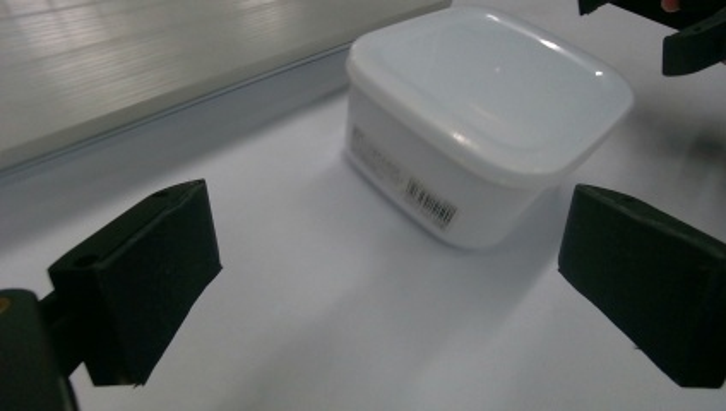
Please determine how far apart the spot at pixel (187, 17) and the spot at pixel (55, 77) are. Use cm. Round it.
Estimated: 10cm.
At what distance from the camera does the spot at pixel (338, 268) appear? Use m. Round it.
That's 0.17m.
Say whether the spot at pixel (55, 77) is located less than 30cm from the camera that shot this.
yep
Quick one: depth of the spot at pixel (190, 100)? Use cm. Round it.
That's 22cm.
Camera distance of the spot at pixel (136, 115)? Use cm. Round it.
20cm.
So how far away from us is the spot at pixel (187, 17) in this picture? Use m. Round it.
I'd estimate 0.26m.
